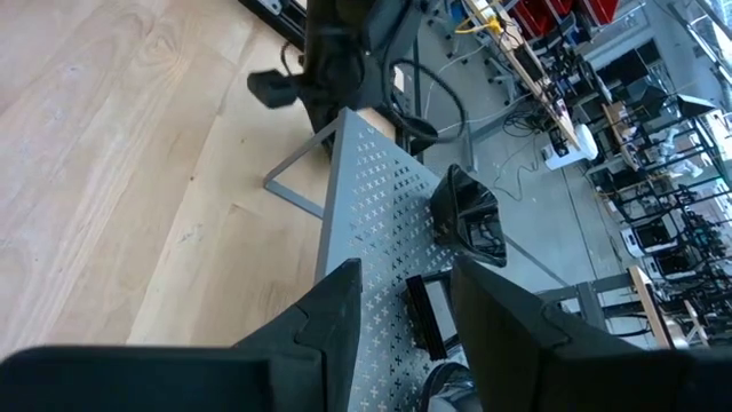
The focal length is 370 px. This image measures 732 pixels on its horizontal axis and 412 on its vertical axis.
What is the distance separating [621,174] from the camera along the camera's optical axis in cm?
477.0

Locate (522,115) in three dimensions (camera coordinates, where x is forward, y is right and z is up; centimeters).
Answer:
(282.9, 119.1, 72.0)

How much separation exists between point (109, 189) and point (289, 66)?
32.1 cm

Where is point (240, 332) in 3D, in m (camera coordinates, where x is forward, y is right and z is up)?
(0.350, -0.120, -0.117)

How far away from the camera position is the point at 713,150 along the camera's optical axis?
13.386 ft

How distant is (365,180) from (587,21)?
15.438 ft

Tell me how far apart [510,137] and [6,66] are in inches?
163.18

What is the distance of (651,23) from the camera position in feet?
13.52

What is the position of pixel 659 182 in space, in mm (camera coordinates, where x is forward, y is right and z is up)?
(4450, 3553, 321)

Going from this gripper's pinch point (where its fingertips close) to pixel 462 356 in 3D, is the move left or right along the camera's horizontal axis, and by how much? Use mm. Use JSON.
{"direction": "right", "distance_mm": 66}

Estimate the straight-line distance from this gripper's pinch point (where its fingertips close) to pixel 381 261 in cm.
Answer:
18.8

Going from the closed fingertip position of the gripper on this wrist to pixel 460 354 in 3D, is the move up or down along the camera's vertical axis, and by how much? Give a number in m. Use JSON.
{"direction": "down", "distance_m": 0.097}

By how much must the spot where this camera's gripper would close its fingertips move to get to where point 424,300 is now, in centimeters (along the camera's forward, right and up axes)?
(16.7, 3.3, -5.0)

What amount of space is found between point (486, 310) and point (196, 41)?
48.3 cm

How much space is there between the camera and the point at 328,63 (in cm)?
38.0

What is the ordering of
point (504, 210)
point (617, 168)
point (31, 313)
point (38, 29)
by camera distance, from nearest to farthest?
point (31, 313), point (38, 29), point (504, 210), point (617, 168)

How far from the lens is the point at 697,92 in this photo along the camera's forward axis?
3.98 meters

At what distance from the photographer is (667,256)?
4.53 meters

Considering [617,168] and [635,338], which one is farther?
[617,168]

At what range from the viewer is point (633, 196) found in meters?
4.75

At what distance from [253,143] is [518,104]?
282.4 cm

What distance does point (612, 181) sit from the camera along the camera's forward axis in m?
4.90

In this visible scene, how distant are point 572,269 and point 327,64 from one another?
4.07 m

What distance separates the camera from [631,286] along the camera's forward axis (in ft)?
7.34

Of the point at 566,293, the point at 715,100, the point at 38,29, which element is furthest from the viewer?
the point at 715,100

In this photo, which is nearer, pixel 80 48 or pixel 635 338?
pixel 80 48

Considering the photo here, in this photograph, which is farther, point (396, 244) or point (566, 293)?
point (566, 293)
